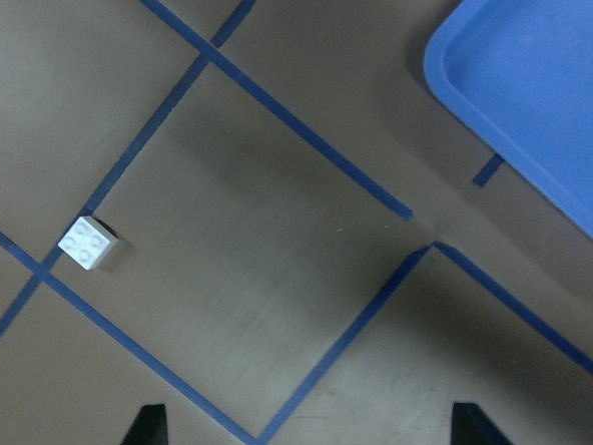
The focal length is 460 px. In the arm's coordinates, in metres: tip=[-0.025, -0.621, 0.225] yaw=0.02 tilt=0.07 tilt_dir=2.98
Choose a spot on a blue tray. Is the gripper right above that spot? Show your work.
Blue tray: at (509, 62)
Spot straight below the gripper: (308, 283)
Error right in the picture ≈ 0.160 m
Error up in the picture ≈ 0.180 m
Picture right, in the arm's axes = (cos(yaw), sin(yaw)) = (cos(0.02), sin(0.02)) = (1.000, 0.020)
Picture up, in the arm's axes = (-sin(yaw), cos(yaw)) = (-0.020, 1.000)
Move = error right × picture right + error up × picture up = 0.160 × (1.000, 0.020) + 0.180 × (-0.020, 1.000) = (0.156, 0.183) m
Target = tip + move = (-0.025, -0.621) + (0.156, 0.183) = (0.131, -0.438) m
Length of the move = √(0.156² + 0.183²) = 0.240 m
Lined up (within 0.02 m)? 0.240 ≥ 0.02, so no
